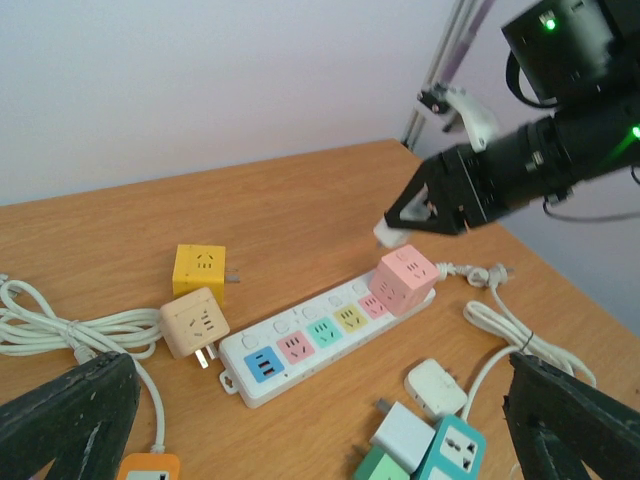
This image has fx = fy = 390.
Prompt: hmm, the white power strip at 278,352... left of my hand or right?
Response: Left, judging by the image.

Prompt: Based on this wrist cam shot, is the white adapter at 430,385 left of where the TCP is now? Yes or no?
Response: No.

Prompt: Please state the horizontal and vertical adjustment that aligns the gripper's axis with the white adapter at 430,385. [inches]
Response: To center the white adapter at 430,385 on the tool axis, the gripper moves 5.1 in to the right and 11.3 in down.

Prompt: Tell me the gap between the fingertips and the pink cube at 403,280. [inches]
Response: The pink cube at 403,280 is 15.5 in away.

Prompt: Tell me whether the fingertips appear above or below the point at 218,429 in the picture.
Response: In the picture, the fingertips are above the point at 218,429.

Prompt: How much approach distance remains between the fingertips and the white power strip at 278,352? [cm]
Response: 26.5 cm in the pointing direction.

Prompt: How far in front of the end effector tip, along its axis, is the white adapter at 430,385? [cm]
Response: Roughly 26.8 cm ahead of the tips.

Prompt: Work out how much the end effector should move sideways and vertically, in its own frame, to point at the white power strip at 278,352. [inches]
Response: You'd move 1.9 in to the left and 9.2 in down.

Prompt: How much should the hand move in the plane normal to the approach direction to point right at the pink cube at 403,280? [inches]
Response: The in-plane displacement from the gripper axis to the pink cube at 403,280 amounts to 3.9 in to the right and 7.2 in down.

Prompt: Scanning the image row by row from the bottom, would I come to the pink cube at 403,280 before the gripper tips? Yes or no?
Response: No.

